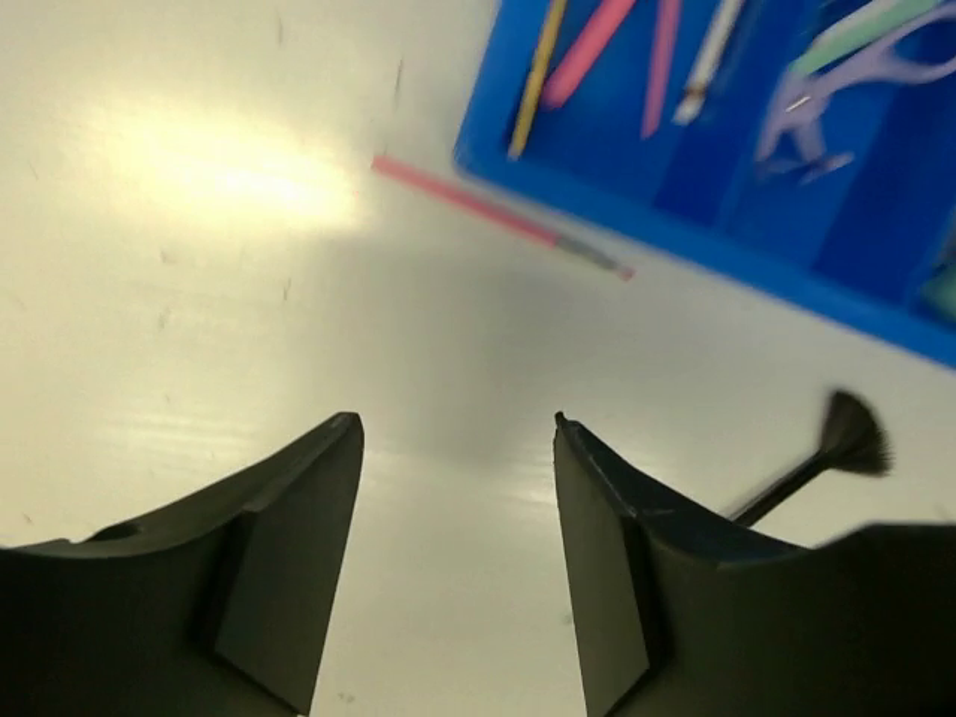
- How far away from the fingertips is the pink brush @ x=559, y=90?
(1) 23 cm
(2) 15 cm
- 2
- Which way should I jog the tool to line it up with the blue tray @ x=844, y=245, left or right?
(1) right
(2) left
- 1
- Tell me the distance from the viewpoint to the blue tray.
(1) 15 cm
(2) 25 cm
(3) 9 cm
- 2
